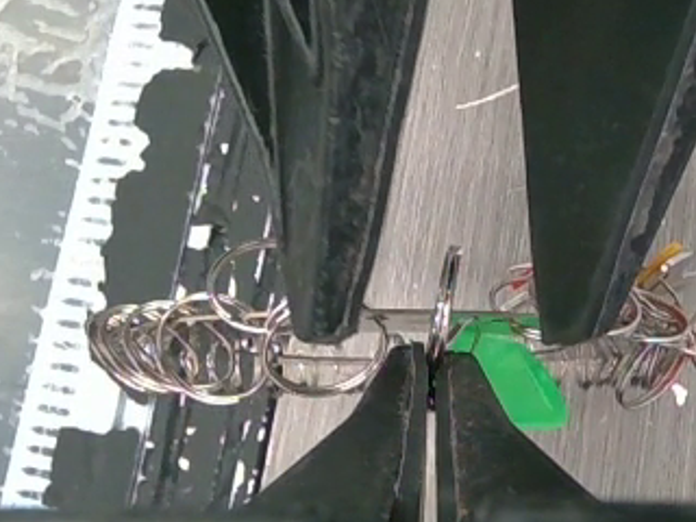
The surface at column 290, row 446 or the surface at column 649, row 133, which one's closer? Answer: surface at column 649, row 133
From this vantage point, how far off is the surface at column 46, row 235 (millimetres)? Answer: 469
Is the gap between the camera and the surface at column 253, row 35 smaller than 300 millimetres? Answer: yes
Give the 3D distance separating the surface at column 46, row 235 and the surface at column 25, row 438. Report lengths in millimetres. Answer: 105
